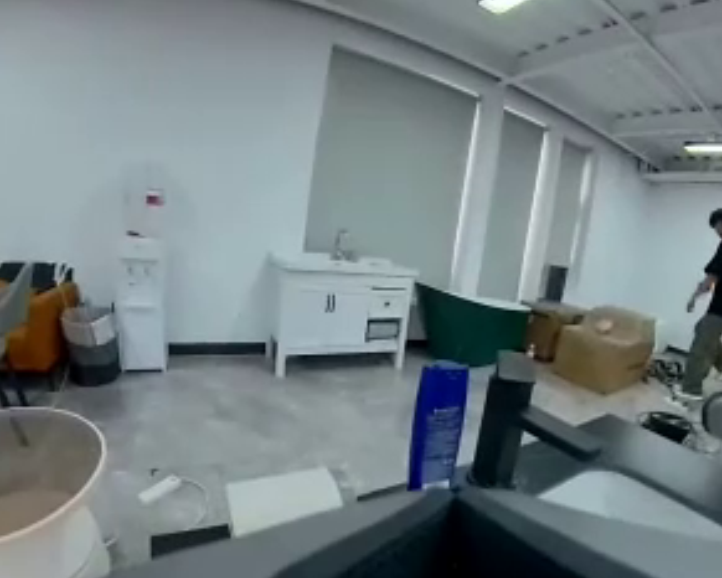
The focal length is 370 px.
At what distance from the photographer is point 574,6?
194.8 cm

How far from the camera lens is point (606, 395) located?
7.833 feet

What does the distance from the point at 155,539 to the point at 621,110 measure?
468.0 cm

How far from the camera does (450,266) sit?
344.9 centimetres

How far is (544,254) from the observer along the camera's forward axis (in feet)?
12.390

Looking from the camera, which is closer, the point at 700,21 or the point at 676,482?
the point at 676,482

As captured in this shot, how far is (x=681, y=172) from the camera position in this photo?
3.528m

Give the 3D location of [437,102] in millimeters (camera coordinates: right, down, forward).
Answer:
(622, -1656, 3086)

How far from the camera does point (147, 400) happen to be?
195.0 centimetres

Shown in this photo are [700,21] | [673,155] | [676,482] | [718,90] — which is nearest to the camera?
[676,482]

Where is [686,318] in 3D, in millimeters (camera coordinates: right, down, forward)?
(4092, 338, 3617)

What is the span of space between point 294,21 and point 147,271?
1.990 meters

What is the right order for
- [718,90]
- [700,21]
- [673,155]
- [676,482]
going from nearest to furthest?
[676,482]
[700,21]
[718,90]
[673,155]

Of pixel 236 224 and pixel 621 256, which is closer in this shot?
pixel 236 224

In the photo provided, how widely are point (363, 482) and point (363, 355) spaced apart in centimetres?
156.1

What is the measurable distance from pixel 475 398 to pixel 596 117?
334.9cm

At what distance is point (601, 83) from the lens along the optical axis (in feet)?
9.266

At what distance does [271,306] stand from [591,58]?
3058mm

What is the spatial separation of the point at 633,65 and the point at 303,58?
265.5 centimetres

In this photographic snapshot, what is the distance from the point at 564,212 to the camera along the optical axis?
3835 millimetres

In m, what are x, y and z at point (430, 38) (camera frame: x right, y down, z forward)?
(0.470, -2.015, 2.671)

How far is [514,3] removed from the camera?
1.730 metres
